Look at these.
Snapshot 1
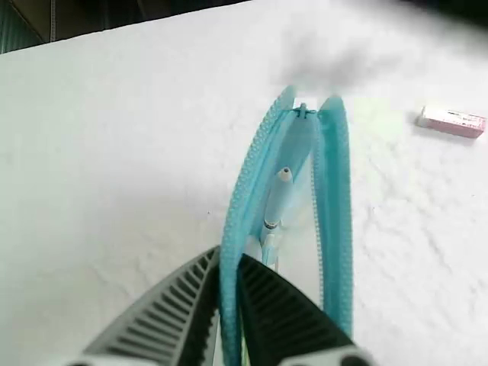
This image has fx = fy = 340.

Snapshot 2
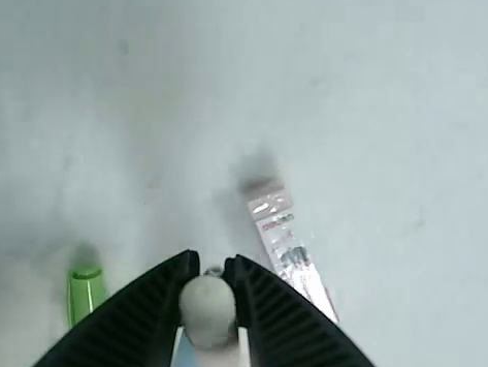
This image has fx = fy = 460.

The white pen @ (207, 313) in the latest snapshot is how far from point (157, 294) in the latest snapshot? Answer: Around 1.3 centimetres.
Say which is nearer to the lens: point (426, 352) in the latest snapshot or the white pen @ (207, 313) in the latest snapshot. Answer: Should be the white pen @ (207, 313) in the latest snapshot.
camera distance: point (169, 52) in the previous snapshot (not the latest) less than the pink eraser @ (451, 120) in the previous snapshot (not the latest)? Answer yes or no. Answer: No
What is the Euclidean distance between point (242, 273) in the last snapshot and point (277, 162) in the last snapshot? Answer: They're about 5.9 centimetres apart.
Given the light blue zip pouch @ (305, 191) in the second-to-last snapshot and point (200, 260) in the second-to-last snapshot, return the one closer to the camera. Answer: Point (200, 260) in the second-to-last snapshot is closer.
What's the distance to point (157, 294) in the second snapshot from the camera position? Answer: 11.3 centimetres, roughly.
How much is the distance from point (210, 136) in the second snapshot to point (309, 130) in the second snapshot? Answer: Roughly 3.6 centimetres.
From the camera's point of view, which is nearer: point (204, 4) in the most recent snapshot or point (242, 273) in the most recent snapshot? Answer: Pretty sure it's point (242, 273) in the most recent snapshot.
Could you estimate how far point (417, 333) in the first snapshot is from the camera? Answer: 28.0 centimetres or so.
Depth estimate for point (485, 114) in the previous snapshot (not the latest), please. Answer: Its depth is about 35.7 centimetres.
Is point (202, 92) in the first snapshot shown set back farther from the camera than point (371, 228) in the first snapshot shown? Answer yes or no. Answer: Yes
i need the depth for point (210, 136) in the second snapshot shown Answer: Estimated at 16.8 centimetres.
